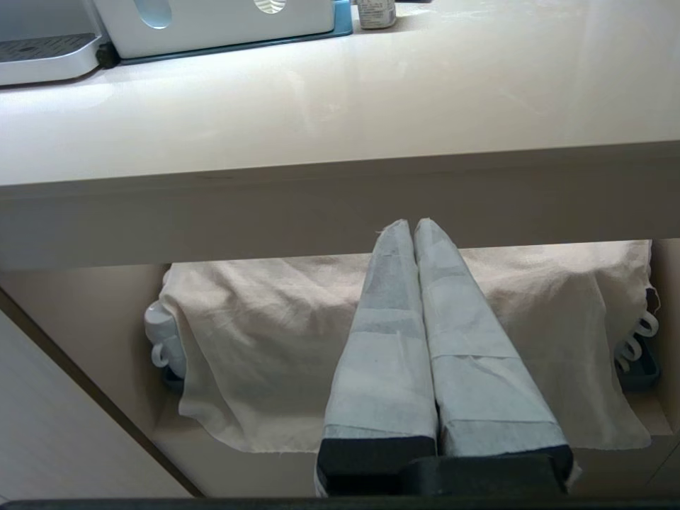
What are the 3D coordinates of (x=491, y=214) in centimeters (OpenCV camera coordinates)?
(12.8, -3.4, 38.3)

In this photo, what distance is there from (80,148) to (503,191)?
0.382 metres

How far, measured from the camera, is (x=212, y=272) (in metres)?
0.744

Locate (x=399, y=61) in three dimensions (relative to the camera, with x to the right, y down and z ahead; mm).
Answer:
(65, -208, 497)

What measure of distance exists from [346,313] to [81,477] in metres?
0.615

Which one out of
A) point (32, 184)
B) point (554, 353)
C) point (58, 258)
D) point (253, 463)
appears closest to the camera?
point (32, 184)

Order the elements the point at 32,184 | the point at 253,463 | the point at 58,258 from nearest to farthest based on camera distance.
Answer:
1. the point at 32,184
2. the point at 58,258
3. the point at 253,463

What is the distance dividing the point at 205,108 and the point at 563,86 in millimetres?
342

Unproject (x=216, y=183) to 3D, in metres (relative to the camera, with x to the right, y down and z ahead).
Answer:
(-0.099, -0.058, 0.385)

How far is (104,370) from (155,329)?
88mm

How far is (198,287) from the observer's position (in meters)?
0.746

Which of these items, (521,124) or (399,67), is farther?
(399,67)

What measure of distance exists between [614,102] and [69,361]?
683mm

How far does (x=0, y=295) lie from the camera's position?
1.721 feet

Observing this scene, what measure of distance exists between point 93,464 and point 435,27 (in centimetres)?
88.3

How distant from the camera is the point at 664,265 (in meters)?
0.634

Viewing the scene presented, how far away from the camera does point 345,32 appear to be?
0.583 meters

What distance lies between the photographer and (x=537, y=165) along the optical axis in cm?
34.4

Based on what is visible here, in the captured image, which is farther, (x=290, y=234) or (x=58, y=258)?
(x=58, y=258)

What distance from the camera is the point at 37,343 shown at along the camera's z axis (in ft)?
1.886

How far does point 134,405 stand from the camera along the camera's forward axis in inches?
29.06

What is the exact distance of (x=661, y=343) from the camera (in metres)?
0.646

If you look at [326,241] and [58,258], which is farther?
[58,258]
